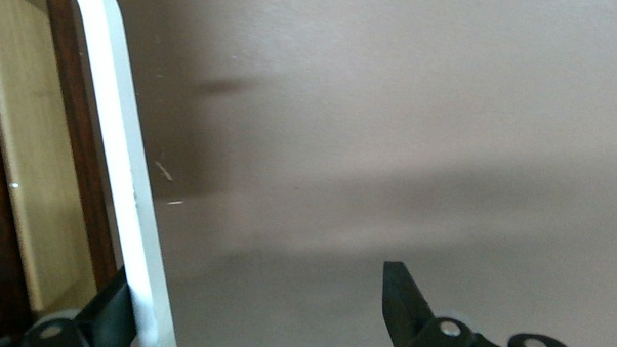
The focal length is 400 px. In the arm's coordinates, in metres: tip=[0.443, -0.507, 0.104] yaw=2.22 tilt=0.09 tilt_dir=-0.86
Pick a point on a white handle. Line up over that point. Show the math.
White handle: pixel (114, 147)
Going straight down, the gripper lands at: (292, 195)
Gap right in the image ≈ -0.043 m
Gap up in the image ≈ 0.058 m
Image right, in the arm's axes = (cos(yaw), sin(yaw)) = (cos(2.22), sin(2.22)) = (-0.605, 0.797)
Image up, in the arm's axes = (-sin(yaw), cos(yaw)) = (-0.797, -0.605)
Move = gap right × image right + gap up × image up = -0.043 × (-0.605, 0.797) + 0.058 × (-0.797, -0.605) = (-0.020, -0.069) m
Goal = tip + move = (0.443, -0.507) + (-0.020, -0.069) = (0.423, -0.576) m
Distance to move = √((-0.020)² + (-0.069)²) = 0.072 m
Already lined up (within 0.02 m)? 0.072 ≥ 0.02, so no
